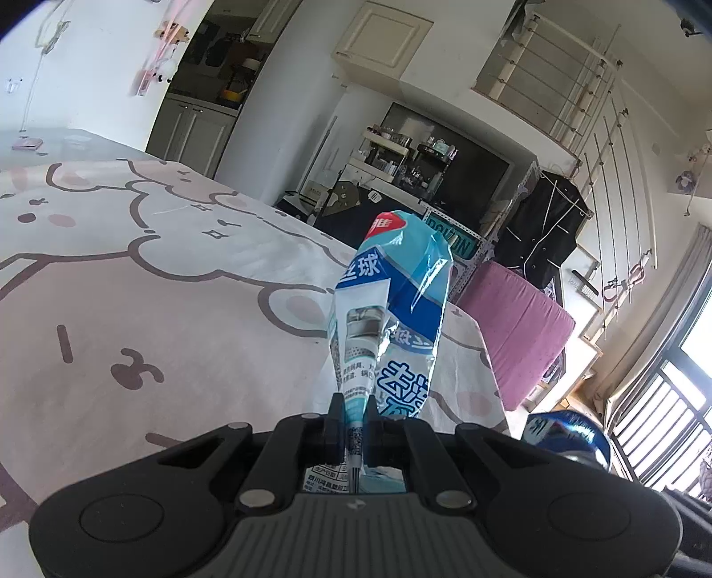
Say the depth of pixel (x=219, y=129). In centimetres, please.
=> 197.8
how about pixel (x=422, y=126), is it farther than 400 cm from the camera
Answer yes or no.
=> No
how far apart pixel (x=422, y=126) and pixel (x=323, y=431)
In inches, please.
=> 98.9
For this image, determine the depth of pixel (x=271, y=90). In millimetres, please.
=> 1800
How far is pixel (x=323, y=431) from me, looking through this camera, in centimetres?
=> 9.6
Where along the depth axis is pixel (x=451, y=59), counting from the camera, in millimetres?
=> 1471
